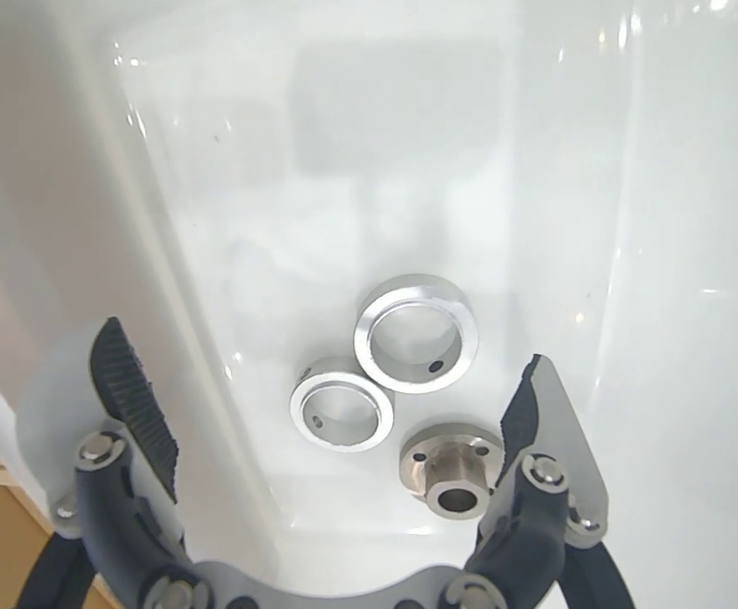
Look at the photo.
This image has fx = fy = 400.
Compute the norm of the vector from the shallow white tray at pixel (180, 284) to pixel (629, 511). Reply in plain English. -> Straight line: 259 mm.
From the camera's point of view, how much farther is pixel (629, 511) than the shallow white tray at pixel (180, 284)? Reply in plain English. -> About 42 mm.
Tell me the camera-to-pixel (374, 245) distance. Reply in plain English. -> Somewhere near 162 mm.
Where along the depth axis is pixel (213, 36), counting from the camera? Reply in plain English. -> Roughly 133 mm.
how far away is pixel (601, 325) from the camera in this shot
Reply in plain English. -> I'd say 171 mm.
